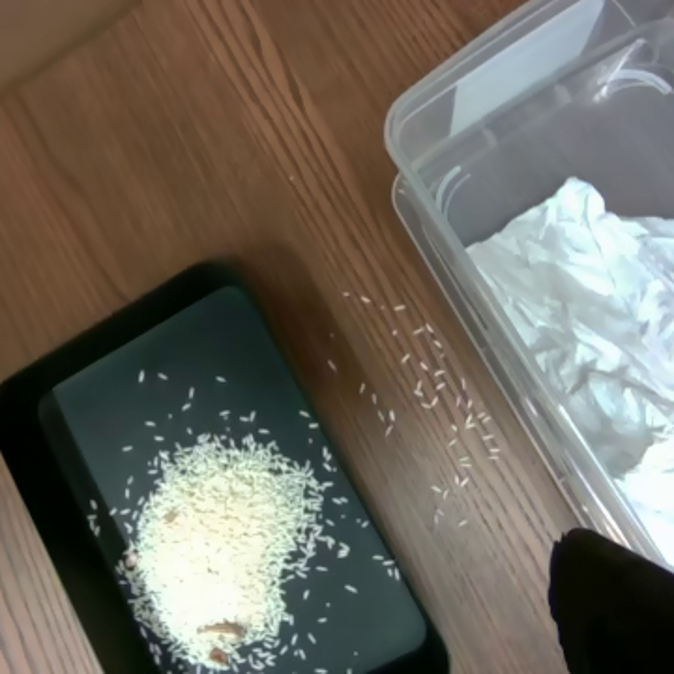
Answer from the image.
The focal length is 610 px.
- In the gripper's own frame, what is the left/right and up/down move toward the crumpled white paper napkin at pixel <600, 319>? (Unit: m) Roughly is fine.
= right by 0.16 and down by 0.05
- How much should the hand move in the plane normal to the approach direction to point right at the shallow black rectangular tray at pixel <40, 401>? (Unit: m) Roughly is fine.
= left by 0.15 and down by 0.15
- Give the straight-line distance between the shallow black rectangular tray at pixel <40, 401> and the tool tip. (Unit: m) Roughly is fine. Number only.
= 0.35
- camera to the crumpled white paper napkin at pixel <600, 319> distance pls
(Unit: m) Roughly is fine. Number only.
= 0.29
